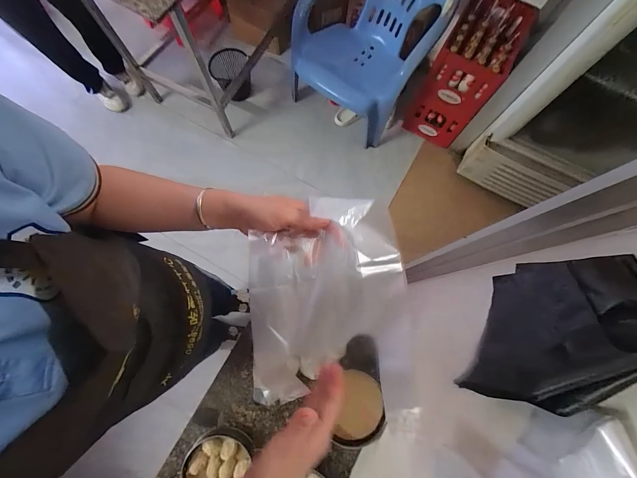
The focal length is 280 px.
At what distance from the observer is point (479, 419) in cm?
44.3

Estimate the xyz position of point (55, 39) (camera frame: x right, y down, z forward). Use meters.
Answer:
(-1.207, -0.913, 1.299)

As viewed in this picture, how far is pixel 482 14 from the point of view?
3.897 ft

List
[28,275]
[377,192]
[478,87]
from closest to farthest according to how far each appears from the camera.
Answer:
[28,275] < [478,87] < [377,192]

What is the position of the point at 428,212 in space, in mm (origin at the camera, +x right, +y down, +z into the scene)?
(608, -145, 1575)

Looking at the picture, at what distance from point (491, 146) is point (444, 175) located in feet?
1.00

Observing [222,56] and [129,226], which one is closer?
[129,226]

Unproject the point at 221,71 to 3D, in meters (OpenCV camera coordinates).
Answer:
(-0.516, -0.890, 1.504)

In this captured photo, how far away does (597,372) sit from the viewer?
10.43 inches

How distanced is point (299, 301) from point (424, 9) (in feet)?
4.94

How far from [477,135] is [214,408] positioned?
153.1cm

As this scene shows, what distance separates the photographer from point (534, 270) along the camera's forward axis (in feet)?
1.40

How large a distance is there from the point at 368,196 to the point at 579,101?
0.89 m

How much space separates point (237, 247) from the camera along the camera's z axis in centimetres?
130.6

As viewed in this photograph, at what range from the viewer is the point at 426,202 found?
158.4 centimetres

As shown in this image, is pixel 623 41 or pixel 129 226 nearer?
pixel 129 226

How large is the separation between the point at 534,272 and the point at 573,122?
3.112ft

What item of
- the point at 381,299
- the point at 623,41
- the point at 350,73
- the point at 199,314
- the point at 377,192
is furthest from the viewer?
the point at 377,192

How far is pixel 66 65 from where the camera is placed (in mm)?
1335

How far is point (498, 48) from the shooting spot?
3.781ft

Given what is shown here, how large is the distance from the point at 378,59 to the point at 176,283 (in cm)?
138.9

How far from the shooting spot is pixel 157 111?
1605 millimetres
